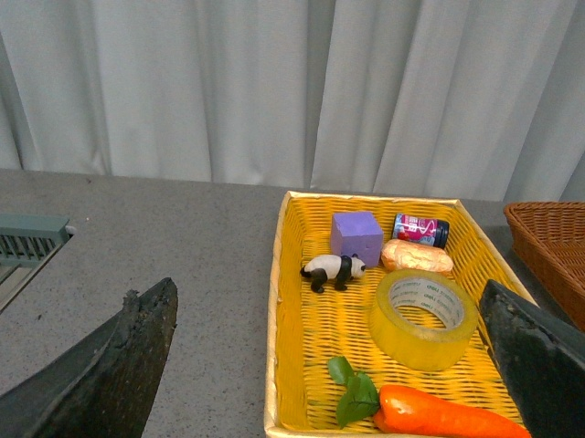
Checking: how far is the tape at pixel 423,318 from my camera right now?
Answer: The tape at pixel 423,318 sits about 460 mm away.
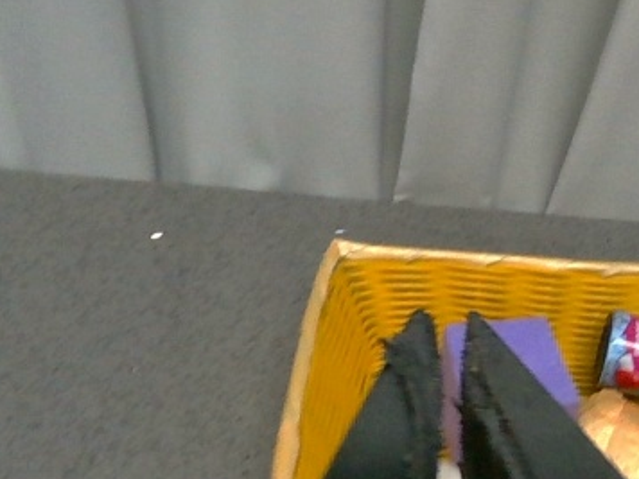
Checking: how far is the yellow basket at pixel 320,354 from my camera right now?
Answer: The yellow basket at pixel 320,354 sits about 390 mm away.
